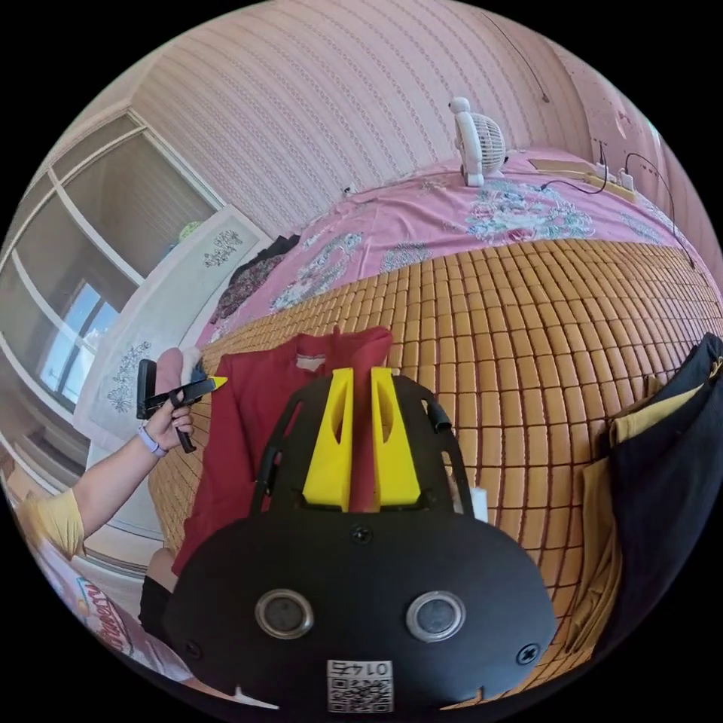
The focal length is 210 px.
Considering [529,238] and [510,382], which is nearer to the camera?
[510,382]

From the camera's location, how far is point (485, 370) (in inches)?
7.97

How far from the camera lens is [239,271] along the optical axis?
1064 millimetres

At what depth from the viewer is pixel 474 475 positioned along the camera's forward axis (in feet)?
0.518

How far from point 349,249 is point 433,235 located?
0.852 feet

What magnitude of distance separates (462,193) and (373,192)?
62.2 centimetres

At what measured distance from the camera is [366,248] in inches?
19.51

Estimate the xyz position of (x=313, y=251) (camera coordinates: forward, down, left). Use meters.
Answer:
(0.735, -0.451, 0.188)

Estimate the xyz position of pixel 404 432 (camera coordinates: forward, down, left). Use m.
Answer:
(0.077, 0.025, -0.016)

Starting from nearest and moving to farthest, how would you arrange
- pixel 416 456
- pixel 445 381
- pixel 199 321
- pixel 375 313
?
pixel 416 456, pixel 445 381, pixel 375 313, pixel 199 321

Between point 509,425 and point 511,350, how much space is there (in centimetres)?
8.3

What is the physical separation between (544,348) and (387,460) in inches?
8.73

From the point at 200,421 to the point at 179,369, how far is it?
29.4 centimetres

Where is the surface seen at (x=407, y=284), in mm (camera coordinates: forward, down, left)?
(339, -142, -77)

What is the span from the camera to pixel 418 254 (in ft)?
1.221

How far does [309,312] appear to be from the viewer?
0.459 m

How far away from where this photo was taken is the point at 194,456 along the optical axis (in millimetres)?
415

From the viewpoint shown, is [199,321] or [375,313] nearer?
[375,313]

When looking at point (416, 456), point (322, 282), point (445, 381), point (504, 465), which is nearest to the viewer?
point (416, 456)

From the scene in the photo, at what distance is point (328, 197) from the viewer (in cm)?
111.2

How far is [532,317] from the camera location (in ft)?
0.647

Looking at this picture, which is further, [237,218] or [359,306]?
[237,218]

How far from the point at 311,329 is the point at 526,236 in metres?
0.449
